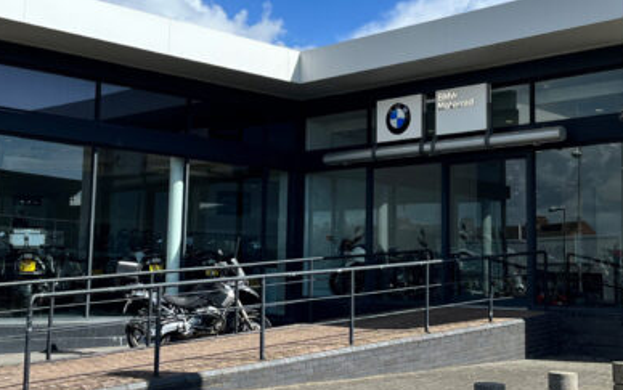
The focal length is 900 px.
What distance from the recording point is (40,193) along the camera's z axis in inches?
538

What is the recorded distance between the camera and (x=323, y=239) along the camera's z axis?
1750cm

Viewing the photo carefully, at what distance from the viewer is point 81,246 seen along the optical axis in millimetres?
13984

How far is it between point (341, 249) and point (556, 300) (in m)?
4.50

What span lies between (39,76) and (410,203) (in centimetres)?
684

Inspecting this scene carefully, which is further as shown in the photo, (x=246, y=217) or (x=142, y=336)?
(x=246, y=217)

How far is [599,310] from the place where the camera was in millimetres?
13510

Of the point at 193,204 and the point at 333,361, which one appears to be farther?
the point at 193,204

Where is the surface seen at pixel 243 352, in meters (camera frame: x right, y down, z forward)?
(-0.83, 1.90, 10.96)

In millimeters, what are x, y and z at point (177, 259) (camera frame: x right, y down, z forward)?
(-2317, 1103, 15536)

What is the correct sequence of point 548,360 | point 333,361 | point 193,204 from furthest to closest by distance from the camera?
point 193,204 → point 548,360 → point 333,361

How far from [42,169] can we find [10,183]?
567mm

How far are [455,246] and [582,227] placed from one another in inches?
92.9

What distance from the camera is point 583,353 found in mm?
13432

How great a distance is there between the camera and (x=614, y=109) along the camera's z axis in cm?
1368

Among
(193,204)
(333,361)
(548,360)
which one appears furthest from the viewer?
(193,204)

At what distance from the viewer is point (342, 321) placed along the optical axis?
43.2ft

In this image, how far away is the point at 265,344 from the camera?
1153 centimetres

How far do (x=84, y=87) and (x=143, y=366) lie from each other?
584 centimetres

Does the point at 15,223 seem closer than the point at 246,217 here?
Yes

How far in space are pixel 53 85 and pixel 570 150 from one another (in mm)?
8178

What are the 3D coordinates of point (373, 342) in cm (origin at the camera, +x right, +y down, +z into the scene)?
(78, 185, 1142)

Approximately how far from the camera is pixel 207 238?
16094 mm
